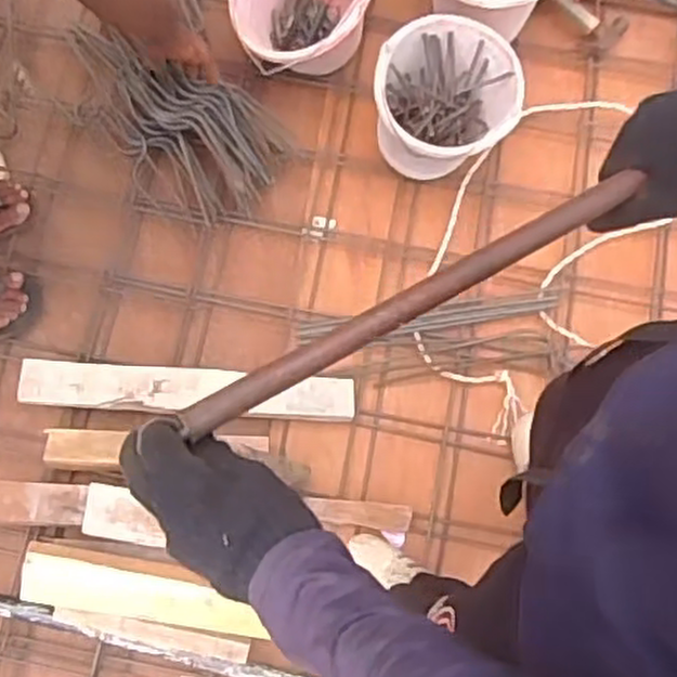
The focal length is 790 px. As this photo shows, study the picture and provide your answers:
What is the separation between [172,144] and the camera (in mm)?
1400

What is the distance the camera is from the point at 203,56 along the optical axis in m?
1.291

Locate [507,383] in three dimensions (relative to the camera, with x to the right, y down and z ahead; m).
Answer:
(0.277, 0.078, 1.338)

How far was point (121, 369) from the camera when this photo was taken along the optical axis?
1238 mm

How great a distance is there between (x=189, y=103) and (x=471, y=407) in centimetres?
70.5

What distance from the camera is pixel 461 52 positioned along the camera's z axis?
139.6 cm

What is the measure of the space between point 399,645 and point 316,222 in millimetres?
1096

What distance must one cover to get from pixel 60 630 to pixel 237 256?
2.243 ft

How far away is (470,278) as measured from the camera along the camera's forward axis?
55.2 cm

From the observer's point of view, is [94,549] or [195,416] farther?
[94,549]

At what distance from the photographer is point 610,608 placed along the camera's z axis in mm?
371

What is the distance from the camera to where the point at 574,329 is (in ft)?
4.523

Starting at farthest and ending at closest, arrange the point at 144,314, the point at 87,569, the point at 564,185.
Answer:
the point at 564,185
the point at 144,314
the point at 87,569

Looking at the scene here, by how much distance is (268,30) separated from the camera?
5.008 ft

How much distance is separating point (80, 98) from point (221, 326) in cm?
55.5

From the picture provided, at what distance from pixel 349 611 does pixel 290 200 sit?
1.086m

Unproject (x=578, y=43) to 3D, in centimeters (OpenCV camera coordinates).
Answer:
(44.4, -54.6, 157.8)

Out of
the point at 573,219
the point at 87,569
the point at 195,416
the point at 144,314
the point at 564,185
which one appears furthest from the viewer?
the point at 564,185

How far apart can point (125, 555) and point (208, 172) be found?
67.0cm

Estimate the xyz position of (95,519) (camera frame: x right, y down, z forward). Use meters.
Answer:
(-0.356, 0.265, 1.117)

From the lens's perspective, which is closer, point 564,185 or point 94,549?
point 94,549

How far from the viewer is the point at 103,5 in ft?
3.272
